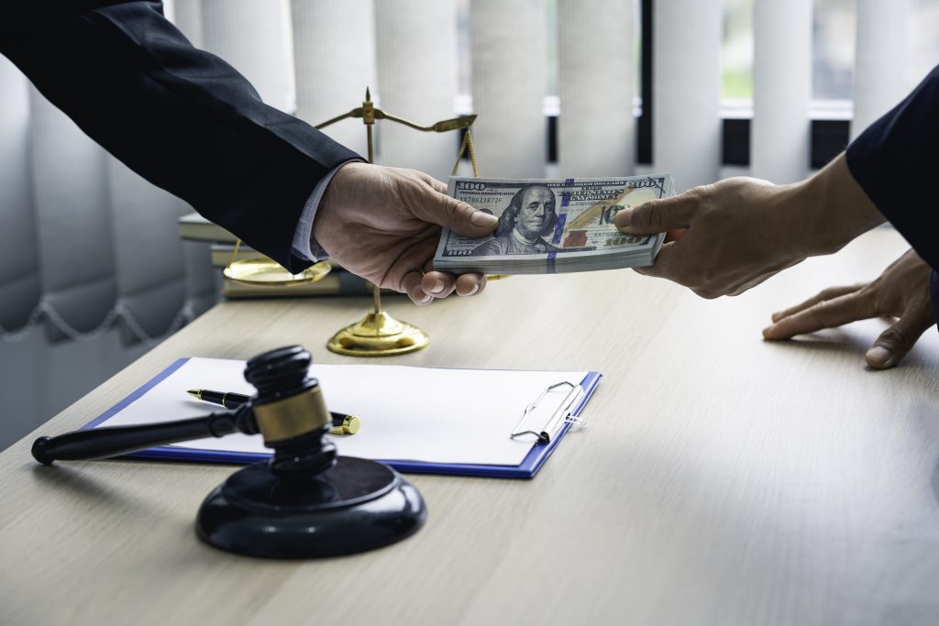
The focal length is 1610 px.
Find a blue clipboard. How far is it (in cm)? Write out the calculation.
Position in the image: (397, 464)
Edge pixels: (85, 426), (555, 444)
Size in the image = √((555 - 85)² + (444 - 426)²) = 470 px
True size ≈ 31.2 cm
Distance from the camera = focal length · true size / size in the image = 1610 · 31.2 / 470 = 106.9 cm
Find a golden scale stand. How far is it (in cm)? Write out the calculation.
Position in the image: (378, 320)
Edge pixels: (326, 346), (407, 121)
Size in the image = √((407 - 326)² + (346 - 121)²) = 239 px
True size ≈ 20.1 cm
Distance from the camera = focal length · true size / size in the image = 1610 · 20.1 / 239 = 135.4 cm
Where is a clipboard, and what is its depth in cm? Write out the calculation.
Position in the image: (522, 419)
Edge pixels: (90, 422), (582, 422)
Size in the image = 582 - 90 = 492 px
True size ≈ 34.1 cm
Distance from the camera = focal length · true size / size in the image = 1610 · 34.1 / 492 = 111.6 cm
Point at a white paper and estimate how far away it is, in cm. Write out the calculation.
Position in the image: (381, 407)
Edge pixels: (103, 422), (549, 415)
Size in the image = √((549 - 103)² + (422 - 415)²) = 446 px
True size ≈ 32.3 cm
Distance from the camera = focal length · true size / size in the image = 1610 · 32.3 / 446 = 116.6 cm
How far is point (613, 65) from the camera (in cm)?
177.6
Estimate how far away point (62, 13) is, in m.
1.284
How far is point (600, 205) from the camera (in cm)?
128.8
